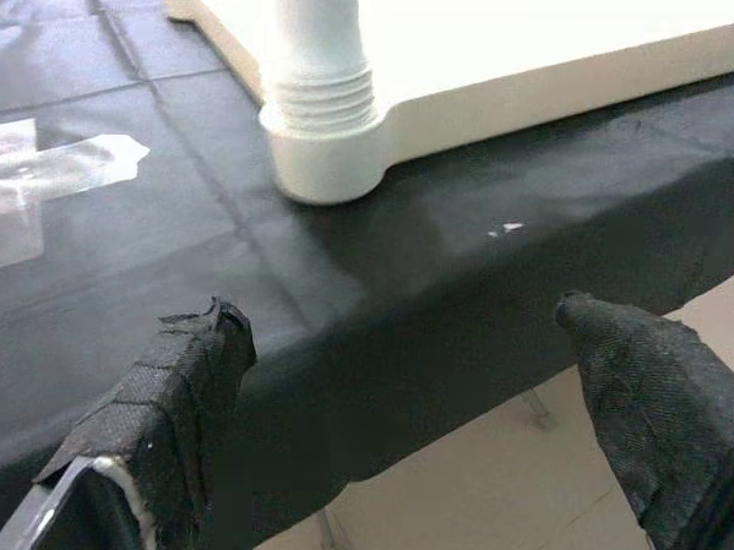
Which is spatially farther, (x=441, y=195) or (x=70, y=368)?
(x=441, y=195)

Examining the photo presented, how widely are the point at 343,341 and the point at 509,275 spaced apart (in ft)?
0.26

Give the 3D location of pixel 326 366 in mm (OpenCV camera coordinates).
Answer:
(-15, 34, 180)

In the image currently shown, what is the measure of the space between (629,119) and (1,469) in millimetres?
323

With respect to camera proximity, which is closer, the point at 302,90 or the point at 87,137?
the point at 302,90

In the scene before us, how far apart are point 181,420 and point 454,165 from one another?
0.669 ft

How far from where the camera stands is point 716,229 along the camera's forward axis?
27.5cm

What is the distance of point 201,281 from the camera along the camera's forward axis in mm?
190

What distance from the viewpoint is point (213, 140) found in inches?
10.02

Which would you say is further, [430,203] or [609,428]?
[430,203]

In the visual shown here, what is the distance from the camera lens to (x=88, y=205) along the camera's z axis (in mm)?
216

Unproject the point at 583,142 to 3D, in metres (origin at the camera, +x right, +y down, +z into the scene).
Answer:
(0.115, -0.070, 0.263)

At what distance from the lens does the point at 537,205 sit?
0.744ft

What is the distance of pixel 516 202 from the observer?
0.748 feet

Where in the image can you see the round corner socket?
(327,154)

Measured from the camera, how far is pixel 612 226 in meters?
0.23

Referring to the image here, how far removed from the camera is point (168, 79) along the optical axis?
309mm

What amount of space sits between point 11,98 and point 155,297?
18.8 centimetres
